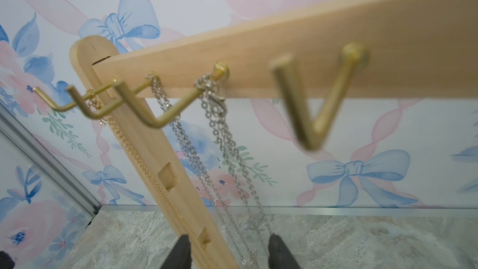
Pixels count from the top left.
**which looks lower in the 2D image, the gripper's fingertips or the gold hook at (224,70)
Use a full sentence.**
The gripper's fingertips are lower in the 2D image.

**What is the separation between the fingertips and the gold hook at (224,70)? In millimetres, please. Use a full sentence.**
The gold hook at (224,70) is located 71mm from the end effector's fingertips.

